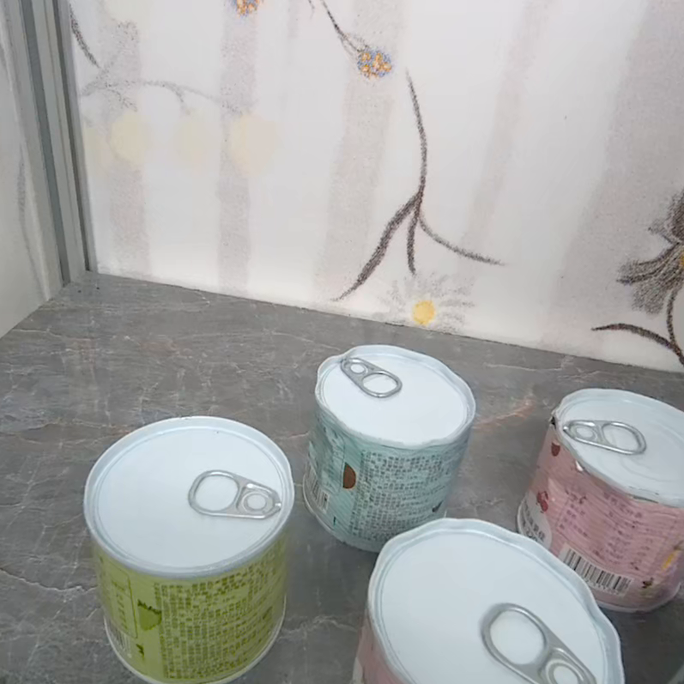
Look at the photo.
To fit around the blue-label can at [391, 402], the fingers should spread 67 mm.
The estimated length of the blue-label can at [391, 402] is 94 mm.
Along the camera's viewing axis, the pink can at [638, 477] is 235 mm out.
